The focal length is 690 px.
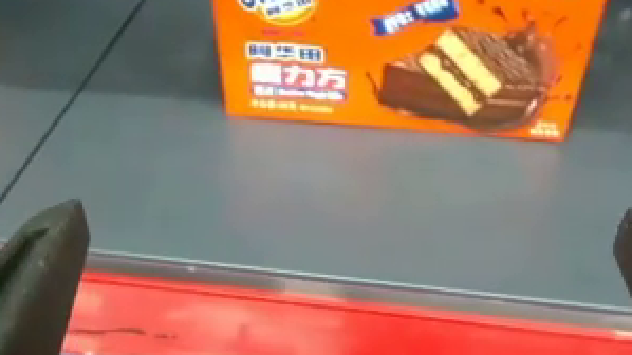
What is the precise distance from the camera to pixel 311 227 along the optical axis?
1.039 ft

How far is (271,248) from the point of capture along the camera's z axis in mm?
306

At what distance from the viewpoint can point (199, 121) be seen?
1.244 ft

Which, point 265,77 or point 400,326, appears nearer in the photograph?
point 400,326

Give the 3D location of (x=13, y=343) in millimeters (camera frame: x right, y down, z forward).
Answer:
(-40, 22, 89)

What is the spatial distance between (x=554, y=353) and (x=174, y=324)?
0.160 m

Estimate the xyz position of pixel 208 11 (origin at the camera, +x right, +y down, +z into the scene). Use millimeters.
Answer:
(-73, -110, 476)

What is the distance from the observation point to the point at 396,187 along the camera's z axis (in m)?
0.343

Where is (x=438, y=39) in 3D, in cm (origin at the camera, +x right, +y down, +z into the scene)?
(6.0, -6.8, 35.2)

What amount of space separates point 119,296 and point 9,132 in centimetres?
13.1

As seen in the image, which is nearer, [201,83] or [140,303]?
[140,303]

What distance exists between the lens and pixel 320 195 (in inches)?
13.19

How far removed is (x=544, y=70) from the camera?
0.358 m

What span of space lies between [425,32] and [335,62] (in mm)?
48

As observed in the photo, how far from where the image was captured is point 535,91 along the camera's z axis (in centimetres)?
36.5

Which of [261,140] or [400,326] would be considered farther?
[261,140]

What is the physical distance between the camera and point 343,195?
1.101 ft

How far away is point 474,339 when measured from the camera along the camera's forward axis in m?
0.280

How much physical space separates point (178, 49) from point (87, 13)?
0.078 m

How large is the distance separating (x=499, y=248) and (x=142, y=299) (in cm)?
15.9

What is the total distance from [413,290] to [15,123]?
23.2 centimetres
